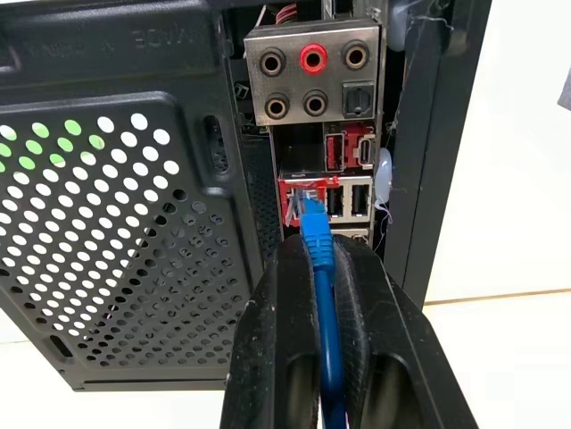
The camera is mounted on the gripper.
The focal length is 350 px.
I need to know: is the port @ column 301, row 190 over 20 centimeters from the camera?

No.

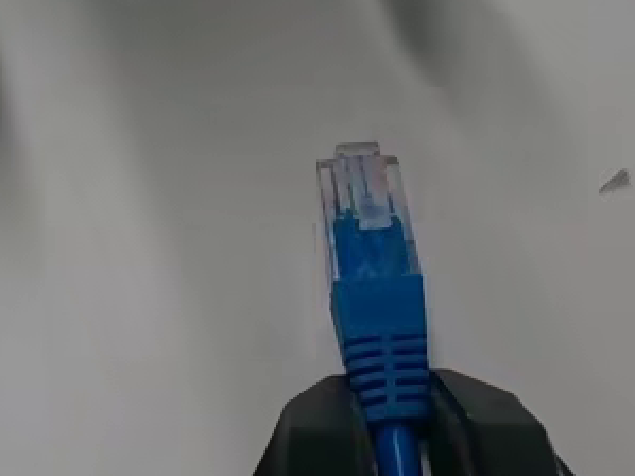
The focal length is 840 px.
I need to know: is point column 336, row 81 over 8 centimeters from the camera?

Yes.

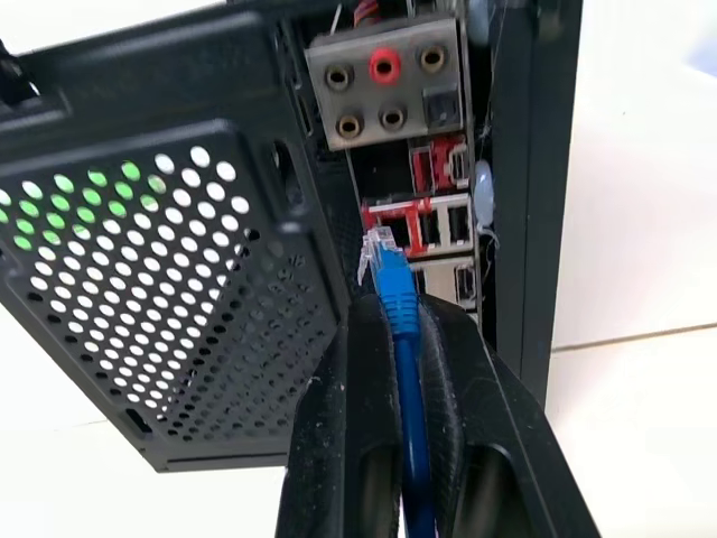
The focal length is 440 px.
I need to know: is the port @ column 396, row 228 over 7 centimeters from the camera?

Yes.

